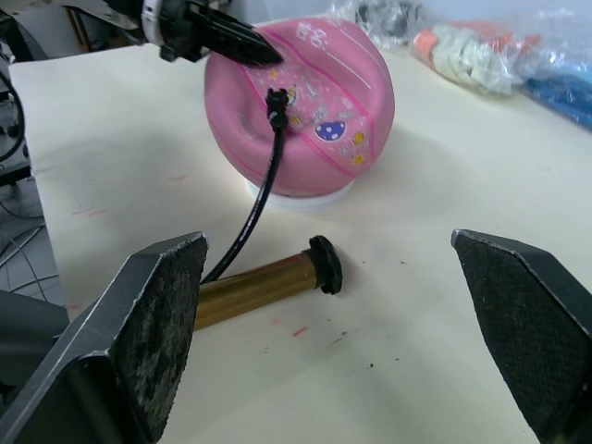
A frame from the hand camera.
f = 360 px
The surface at (413, 329) is at a depth of 25.1 centimeters.
Between the surface at (329, 410) and the surface at (315, 133), the lens is nearest to the surface at (329, 410).
In camera coordinates, the surface at (299, 415) has a depth of 20.9 centimeters.
The surface at (566, 106) is more remote from the camera than the surface at (228, 246) by 18.6 centimeters.
The range from the camera to the surface at (534, 323) is 6.9 centimeters.
